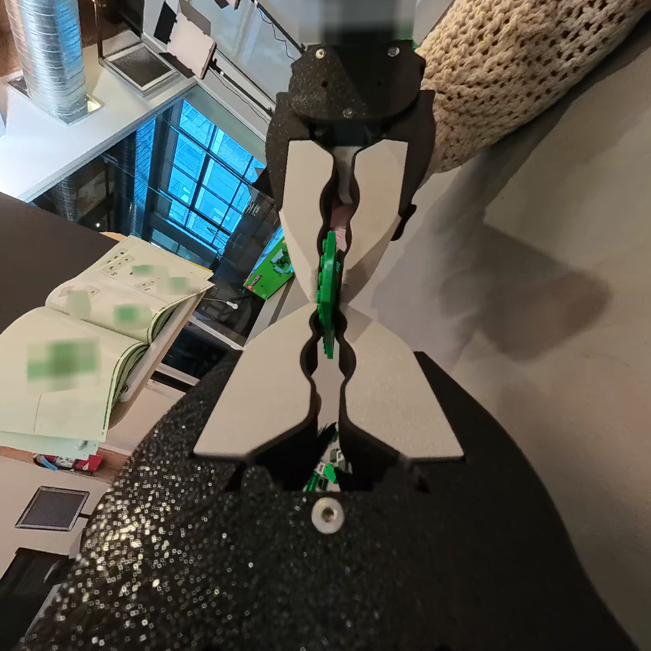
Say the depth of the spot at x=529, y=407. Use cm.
It's about 12.2 centimeters away.
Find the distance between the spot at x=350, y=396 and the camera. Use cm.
Roughly 7.8 centimeters from the viewpoint.
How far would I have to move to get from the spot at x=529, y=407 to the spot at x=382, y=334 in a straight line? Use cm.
About 7.8 centimeters.
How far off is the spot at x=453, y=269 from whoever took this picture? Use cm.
Depth: 21.0 centimeters.
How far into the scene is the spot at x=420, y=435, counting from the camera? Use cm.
About 6.8 centimeters.
